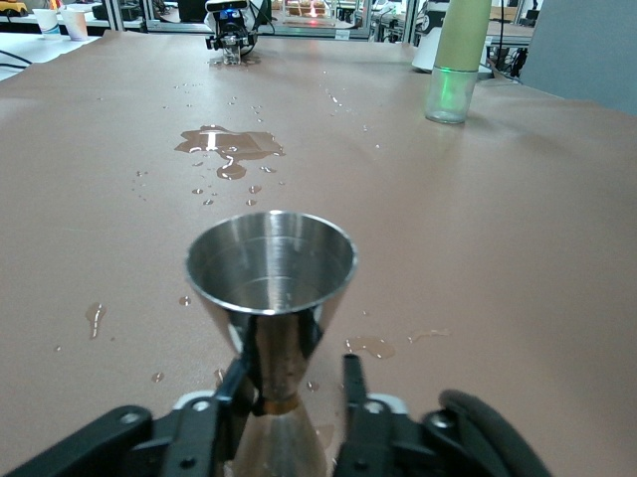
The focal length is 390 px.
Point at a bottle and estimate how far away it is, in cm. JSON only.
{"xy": [457, 56], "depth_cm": 59.6}
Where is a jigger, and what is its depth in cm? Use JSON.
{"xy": [271, 267], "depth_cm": 13.1}
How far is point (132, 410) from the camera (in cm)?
11.1
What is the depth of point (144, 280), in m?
0.273
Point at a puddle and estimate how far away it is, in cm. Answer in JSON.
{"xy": [224, 147], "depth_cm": 50.2}
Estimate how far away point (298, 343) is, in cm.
10.2
